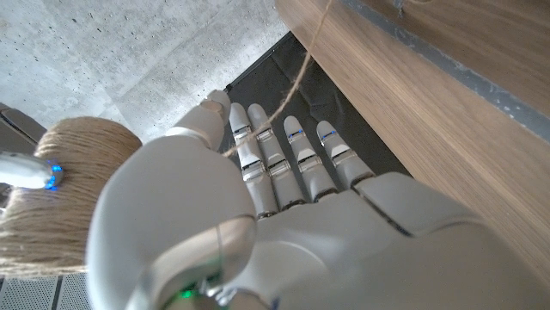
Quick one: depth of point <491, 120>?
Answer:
approximately 185 mm
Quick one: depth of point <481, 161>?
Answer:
approximately 221 mm
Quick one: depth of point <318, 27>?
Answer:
approximately 429 mm
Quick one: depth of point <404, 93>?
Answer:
approximately 288 mm
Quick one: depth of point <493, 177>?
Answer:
approximately 216 mm
